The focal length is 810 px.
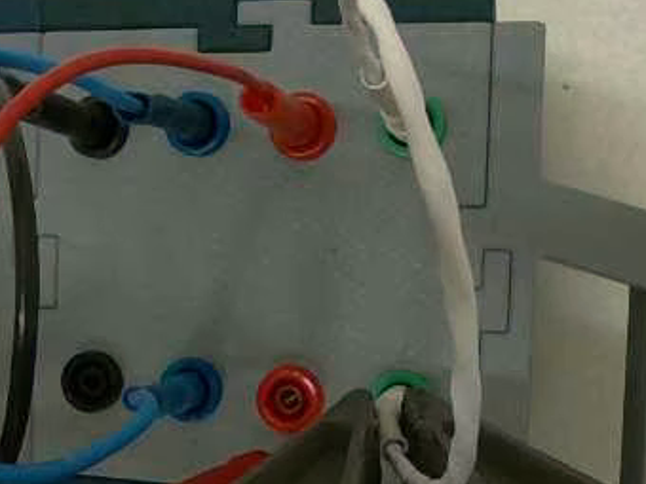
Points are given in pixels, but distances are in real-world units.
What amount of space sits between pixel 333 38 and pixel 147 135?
1.80 inches

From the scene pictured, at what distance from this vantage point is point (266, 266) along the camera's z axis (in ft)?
0.565

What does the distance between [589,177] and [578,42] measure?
40 mm

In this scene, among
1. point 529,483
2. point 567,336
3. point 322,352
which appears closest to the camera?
point 529,483

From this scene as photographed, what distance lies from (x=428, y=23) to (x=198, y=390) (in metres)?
0.089

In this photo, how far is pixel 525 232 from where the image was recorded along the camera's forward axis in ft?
0.525

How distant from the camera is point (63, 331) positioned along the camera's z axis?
0.183 metres

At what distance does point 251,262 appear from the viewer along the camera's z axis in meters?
0.173

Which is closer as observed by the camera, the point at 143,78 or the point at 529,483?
the point at 529,483

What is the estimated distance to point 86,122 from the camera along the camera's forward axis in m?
0.171

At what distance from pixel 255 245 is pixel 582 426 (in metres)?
0.125

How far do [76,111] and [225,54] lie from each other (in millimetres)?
33

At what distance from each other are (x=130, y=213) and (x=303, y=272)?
0.136 ft

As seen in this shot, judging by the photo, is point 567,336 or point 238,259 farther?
point 567,336

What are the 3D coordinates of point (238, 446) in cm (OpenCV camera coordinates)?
(-1.8, 4.4, 17.3)

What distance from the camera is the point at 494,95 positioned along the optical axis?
0.531 feet

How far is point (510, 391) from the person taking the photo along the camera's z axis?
16.0cm

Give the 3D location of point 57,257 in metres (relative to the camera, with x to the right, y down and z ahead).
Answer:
(-0.059, 0.004, 0.184)

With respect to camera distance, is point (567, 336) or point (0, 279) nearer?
point (0, 279)

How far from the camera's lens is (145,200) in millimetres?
179

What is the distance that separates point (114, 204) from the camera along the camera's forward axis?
0.592 feet

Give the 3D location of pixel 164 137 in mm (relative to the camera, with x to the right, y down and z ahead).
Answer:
(-34, -23, 178)

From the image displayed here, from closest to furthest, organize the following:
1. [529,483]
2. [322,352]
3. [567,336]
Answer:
[529,483] < [322,352] < [567,336]
